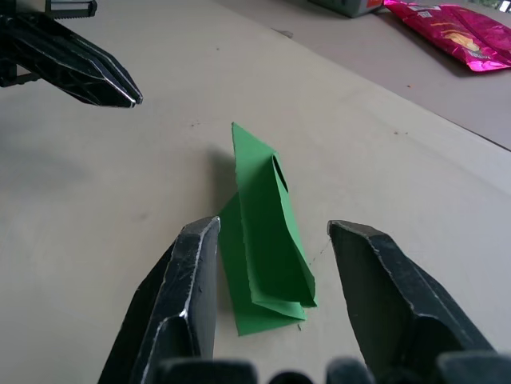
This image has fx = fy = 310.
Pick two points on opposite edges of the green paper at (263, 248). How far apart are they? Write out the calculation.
True size: about 11.9 cm
Endpoints: (237, 125), (280, 326)
Size in the image = sqrt((280 - 237)^2 + (326 - 125)^2) = 206 px
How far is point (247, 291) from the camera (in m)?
0.157
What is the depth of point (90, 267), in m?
0.166
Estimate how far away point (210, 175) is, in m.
0.210
